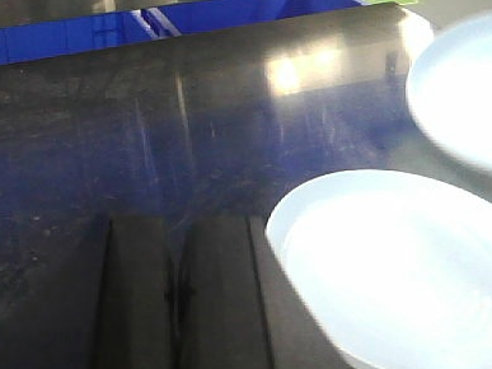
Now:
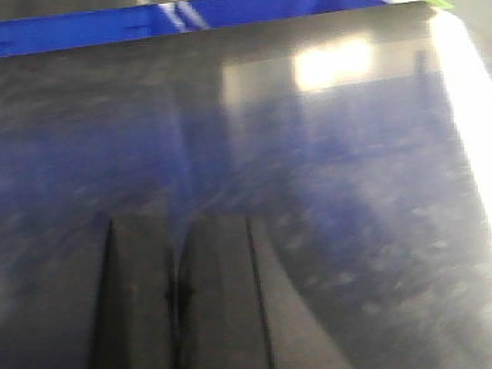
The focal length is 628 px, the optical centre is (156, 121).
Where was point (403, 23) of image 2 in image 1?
[373, 25]
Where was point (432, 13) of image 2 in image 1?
[402, 14]
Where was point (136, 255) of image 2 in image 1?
on the gripper
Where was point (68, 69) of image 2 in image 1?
[28, 83]
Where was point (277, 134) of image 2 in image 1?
[248, 148]
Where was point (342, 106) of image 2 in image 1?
[315, 116]
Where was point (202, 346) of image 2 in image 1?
on the gripper
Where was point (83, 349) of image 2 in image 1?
on the gripper
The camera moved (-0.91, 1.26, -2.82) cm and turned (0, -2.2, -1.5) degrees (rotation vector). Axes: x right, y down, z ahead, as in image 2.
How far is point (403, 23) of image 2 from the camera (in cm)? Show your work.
Match in image 1: (373, 25)
Lens distortion: small
With the camera's turn undone = (373, 25) rotated by (0, 2.2, 1.5) degrees = (403, 30)
Shift in y = 30 - 23 = 7 px, too small to triangulate
Depth by eye ≈ 71.9 cm
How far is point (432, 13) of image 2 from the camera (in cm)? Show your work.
Match in image 1: (402, 14)
Lens distortion: small
With the camera's turn undone = (402, 14) rotated by (0, 2.2, 1.5) degrees = (433, 19)
Shift in y = 19 - 13 = 6 px, too small to triangulate
Depth by eye ≈ 73.8 cm
